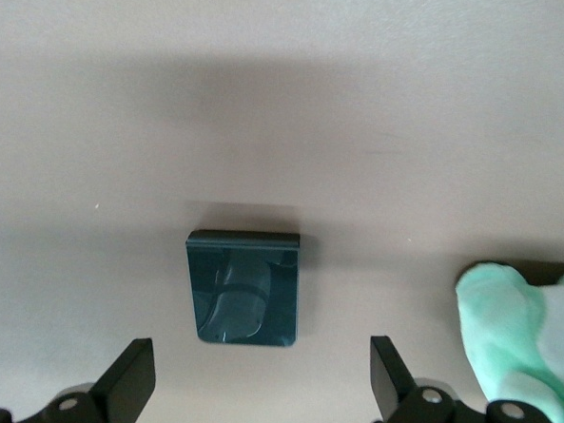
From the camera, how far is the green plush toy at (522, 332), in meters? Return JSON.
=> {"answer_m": 0.184}
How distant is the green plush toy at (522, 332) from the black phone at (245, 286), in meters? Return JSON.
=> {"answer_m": 0.158}
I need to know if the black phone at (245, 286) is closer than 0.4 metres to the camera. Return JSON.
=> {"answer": true}
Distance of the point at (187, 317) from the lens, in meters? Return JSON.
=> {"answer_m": 0.275}
